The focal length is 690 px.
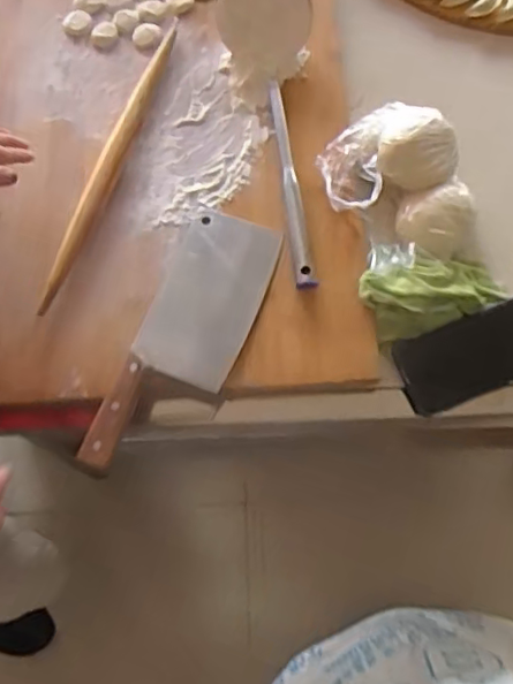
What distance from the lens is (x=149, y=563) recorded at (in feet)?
4.22

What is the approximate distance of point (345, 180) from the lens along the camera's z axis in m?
0.74

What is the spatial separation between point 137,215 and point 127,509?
737 millimetres

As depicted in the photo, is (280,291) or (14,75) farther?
(14,75)

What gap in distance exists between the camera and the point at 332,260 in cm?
72.7

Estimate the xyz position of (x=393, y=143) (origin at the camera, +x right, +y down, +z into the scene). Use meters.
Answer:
(0.147, -0.213, 0.721)

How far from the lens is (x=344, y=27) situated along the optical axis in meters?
0.89

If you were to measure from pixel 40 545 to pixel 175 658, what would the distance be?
0.34 m

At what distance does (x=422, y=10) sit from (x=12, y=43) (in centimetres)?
50.9

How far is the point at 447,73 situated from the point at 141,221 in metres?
0.43

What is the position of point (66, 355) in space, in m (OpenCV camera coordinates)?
(-0.186, 0.013, 0.678)

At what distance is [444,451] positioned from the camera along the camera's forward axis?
51.29 inches

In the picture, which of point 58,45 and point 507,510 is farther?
point 507,510

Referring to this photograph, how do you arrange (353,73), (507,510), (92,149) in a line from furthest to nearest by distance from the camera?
(507,510) → (353,73) → (92,149)

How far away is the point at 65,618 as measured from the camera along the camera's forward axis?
50.05 inches

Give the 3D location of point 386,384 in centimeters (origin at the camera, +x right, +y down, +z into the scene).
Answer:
(13.4, 4.3, 70.3)

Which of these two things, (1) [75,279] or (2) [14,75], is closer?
(1) [75,279]

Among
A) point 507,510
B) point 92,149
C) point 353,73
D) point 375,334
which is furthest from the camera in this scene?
point 507,510

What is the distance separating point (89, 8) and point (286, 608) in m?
1.04

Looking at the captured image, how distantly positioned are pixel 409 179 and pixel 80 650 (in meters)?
1.02

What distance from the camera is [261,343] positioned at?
0.70 meters

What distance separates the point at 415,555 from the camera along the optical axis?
1.28 metres

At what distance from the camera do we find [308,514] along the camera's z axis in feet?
4.46
